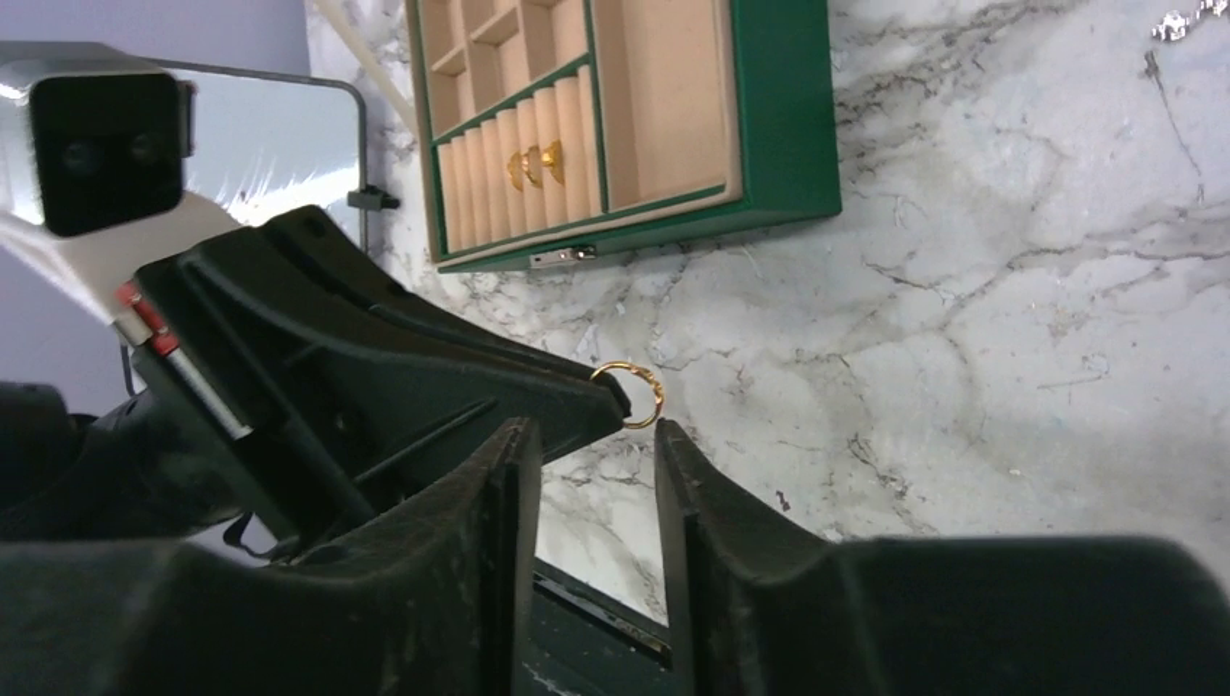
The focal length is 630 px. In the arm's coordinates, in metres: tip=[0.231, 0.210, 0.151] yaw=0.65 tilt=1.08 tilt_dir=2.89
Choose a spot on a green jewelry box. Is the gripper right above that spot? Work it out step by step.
Green jewelry box: pixel (625, 116)
Spot straight below the gripper: (882, 371)
Gap right in the picture ≈ -0.090 m
Gap up in the picture ≈ 0.103 m
Picture right, in the arm's axes = (cos(yaw), sin(yaw)) = (cos(0.65), sin(0.65)) = (0.796, 0.605)
Picture up, in the arm's axes = (-sin(yaw), cos(yaw)) = (-0.605, 0.796)
Move = gap right × picture right + gap up × picture up = -0.090 × (0.796, 0.605) + 0.103 × (-0.605, 0.796) = (-0.134, 0.028) m
New position = tip + move = (0.231, 0.210) + (-0.134, 0.028) = (0.097, 0.238) m
Distance to move = √((-0.134)² + 0.028²) = 0.137 m
Lined up (within 0.02 m)? 0.137 ≥ 0.02, so no
